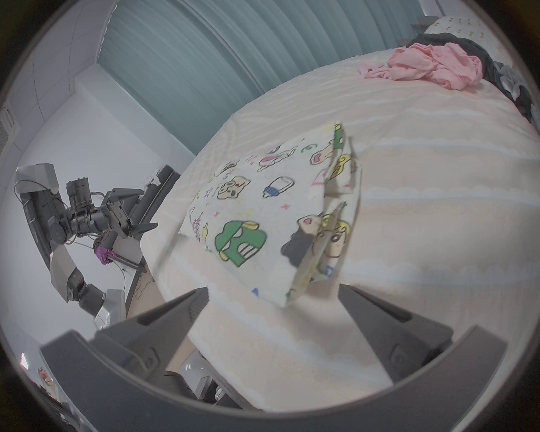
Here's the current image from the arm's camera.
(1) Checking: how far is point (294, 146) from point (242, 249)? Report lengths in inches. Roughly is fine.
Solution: Somewhere around 6 in.
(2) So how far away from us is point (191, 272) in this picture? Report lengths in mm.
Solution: I'd estimate 230 mm.
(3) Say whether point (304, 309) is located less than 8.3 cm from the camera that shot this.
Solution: no
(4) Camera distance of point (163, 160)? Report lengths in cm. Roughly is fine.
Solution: Looks like 188 cm.
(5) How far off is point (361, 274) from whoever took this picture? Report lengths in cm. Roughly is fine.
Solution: 10 cm.
